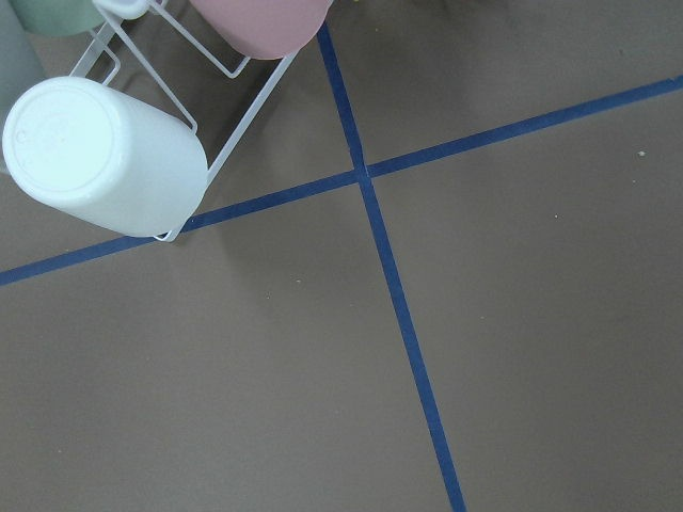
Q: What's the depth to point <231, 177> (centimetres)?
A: 37.6 centimetres.
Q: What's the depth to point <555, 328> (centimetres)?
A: 36.1 centimetres.
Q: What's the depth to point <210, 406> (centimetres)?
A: 37.4 centimetres.
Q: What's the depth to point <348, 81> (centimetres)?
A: 37.2 centimetres.
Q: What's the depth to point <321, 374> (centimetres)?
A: 37.0 centimetres.
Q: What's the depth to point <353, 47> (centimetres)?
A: 37.1 centimetres.
